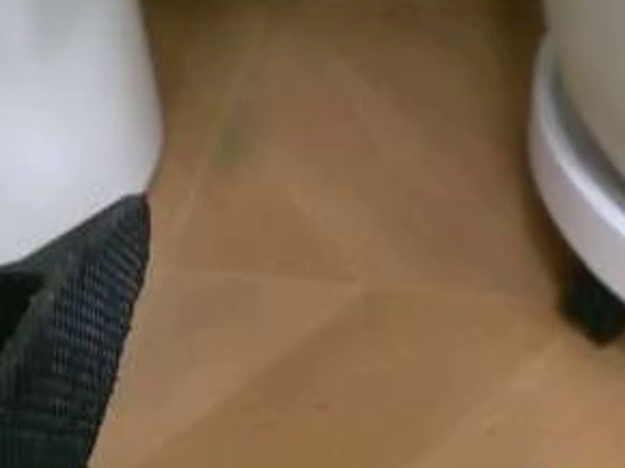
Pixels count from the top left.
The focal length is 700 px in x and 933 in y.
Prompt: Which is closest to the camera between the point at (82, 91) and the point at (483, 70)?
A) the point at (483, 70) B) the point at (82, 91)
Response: B

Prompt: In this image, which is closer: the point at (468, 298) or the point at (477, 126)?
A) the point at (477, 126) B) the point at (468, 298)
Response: B

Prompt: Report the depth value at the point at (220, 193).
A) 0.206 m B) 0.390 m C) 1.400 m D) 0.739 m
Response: D

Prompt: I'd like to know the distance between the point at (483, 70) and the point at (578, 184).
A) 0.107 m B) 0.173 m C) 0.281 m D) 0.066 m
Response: C

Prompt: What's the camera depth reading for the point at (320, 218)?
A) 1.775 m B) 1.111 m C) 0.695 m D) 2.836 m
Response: C

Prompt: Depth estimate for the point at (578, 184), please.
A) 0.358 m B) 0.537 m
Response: B

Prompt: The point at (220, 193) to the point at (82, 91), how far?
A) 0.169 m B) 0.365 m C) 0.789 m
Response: A

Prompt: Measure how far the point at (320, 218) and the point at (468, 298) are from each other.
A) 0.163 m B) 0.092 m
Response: A

